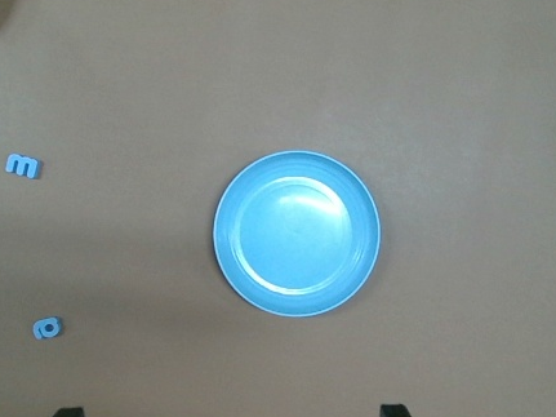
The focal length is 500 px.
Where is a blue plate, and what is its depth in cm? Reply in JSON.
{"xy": [297, 218], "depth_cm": 60.9}
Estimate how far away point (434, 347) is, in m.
0.62
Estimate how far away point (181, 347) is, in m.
0.63
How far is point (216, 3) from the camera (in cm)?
60.0
